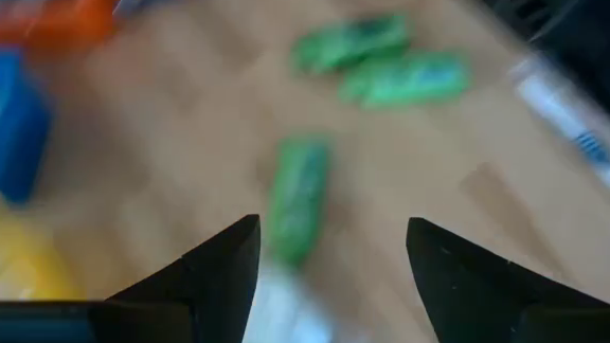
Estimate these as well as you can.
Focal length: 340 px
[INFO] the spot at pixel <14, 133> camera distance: 25.0 cm
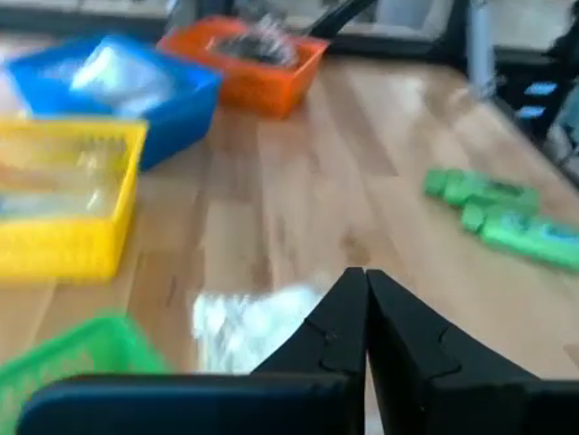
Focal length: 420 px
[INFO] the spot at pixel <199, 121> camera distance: 39.6 cm
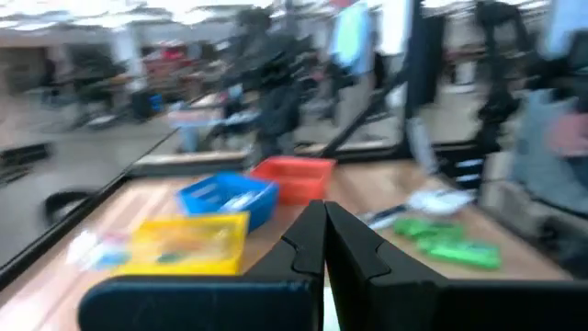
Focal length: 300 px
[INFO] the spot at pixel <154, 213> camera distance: 56.7 cm
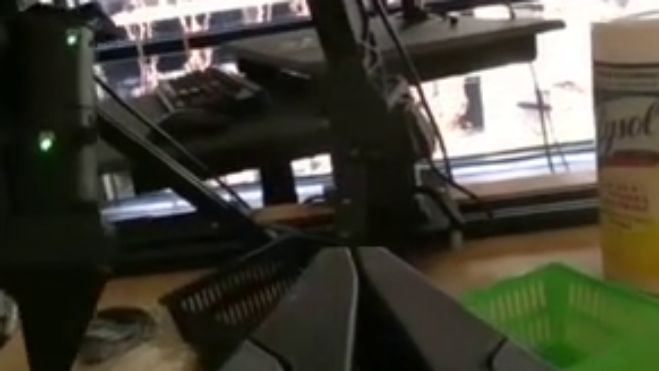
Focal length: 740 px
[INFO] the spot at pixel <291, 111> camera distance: 110.3 cm
